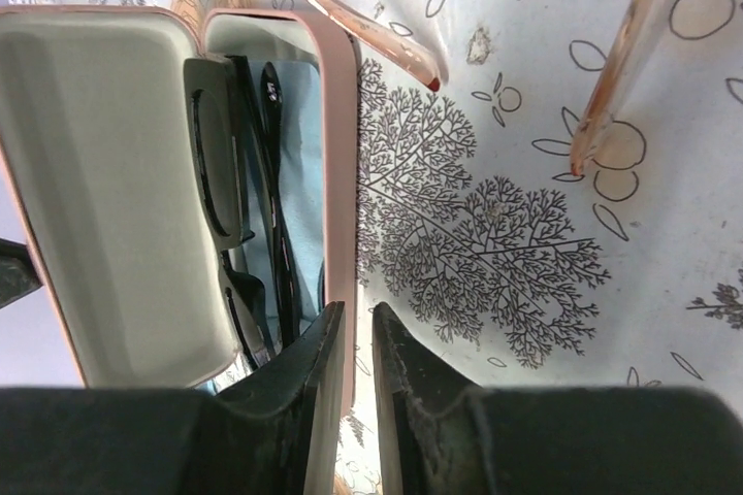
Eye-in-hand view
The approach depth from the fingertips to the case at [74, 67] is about 0.052 m.
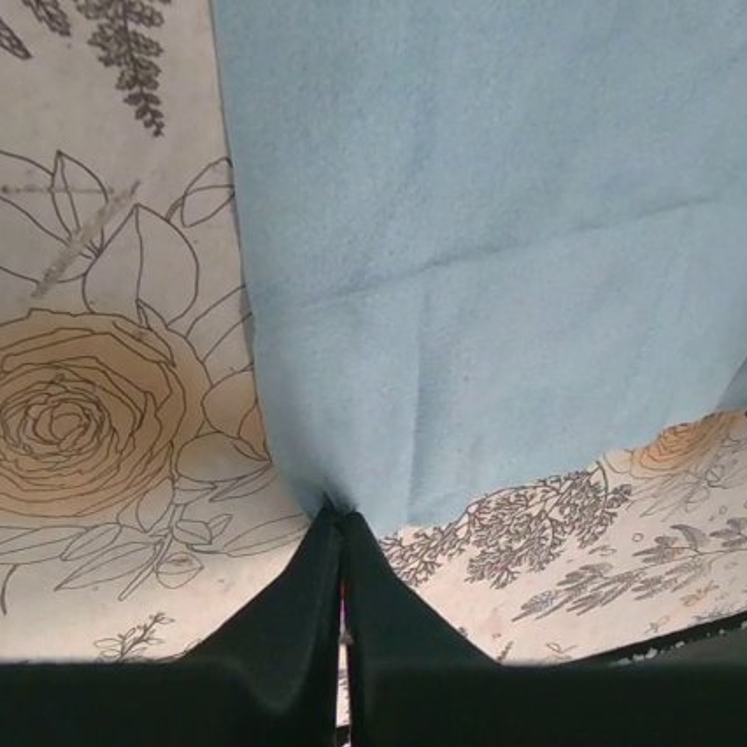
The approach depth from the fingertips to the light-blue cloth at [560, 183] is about 0.026 m.
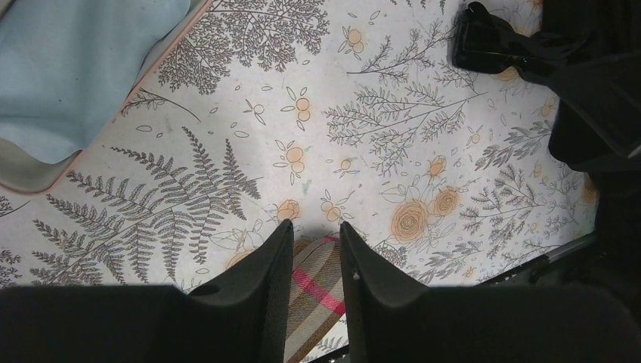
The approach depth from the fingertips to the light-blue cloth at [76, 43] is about 0.082 m.
